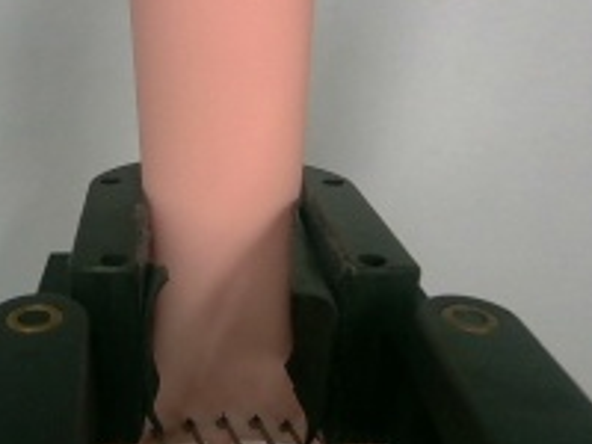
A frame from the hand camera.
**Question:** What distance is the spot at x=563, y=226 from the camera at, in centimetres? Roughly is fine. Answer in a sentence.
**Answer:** From where the picture was taken, the spot at x=563, y=226 is about 17 cm away.

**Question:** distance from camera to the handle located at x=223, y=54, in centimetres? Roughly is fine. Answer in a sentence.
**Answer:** The handle located at x=223, y=54 appears at a camera distance of 8 cm.

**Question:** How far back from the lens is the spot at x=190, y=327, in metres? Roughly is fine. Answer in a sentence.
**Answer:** The spot at x=190, y=327 is at a depth of 0.09 m.

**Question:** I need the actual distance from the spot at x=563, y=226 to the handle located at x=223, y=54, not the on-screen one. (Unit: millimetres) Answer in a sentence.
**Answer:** The estimated distance from the handle located at x=223, y=54 to the spot at x=563, y=226 is 120 mm.

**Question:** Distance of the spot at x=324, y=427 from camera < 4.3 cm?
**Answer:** No.

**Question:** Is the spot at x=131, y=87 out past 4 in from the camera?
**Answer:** Yes.

